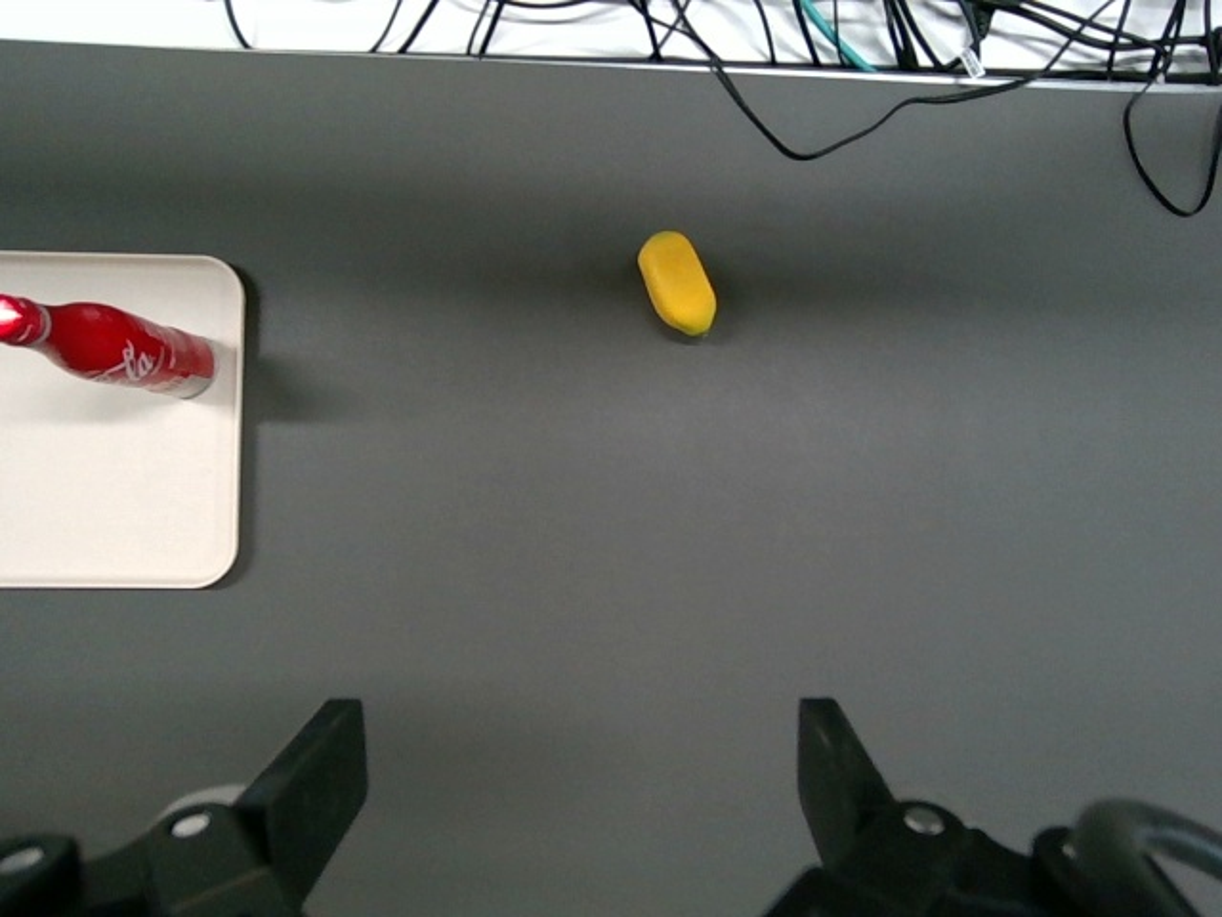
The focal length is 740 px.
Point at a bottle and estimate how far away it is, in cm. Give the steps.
Pixel: (121, 348)
Endpoints: (99, 382), (113, 306)
Span in the image = √((113 − 99)² + (382 − 306)²) = 77 px
Actual span ≈ 5.0 cm
Depth = focal length × actual span ÷ span in the image = 740 × 5.0 ÷ 77 = 48.1 cm
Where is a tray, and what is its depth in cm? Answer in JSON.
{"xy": [115, 497], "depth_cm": 58.9}
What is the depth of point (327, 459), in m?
0.60
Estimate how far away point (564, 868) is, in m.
0.60
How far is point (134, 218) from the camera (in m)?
0.60
